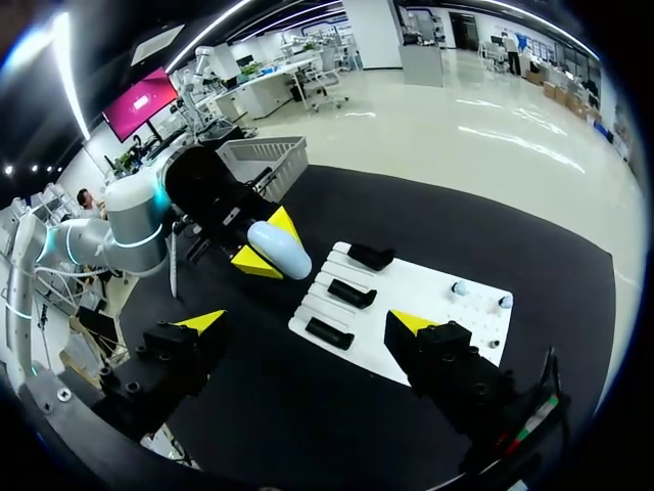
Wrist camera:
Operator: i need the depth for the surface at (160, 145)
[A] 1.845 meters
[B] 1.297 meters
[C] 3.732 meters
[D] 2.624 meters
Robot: [B] 1.297 meters
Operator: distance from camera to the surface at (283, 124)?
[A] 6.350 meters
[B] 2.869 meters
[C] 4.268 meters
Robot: [B] 2.869 meters
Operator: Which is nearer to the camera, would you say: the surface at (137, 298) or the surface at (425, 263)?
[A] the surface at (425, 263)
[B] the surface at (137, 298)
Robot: [A] the surface at (425, 263)
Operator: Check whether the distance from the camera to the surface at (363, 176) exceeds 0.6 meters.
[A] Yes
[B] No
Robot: [B] No
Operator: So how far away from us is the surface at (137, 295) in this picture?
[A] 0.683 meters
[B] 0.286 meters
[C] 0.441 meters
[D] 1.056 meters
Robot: [C] 0.441 meters
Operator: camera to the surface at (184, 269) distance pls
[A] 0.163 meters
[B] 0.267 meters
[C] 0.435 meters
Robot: [C] 0.435 meters
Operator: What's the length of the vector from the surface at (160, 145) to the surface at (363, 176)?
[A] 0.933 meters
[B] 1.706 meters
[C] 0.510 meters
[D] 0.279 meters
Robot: [B] 1.706 meters
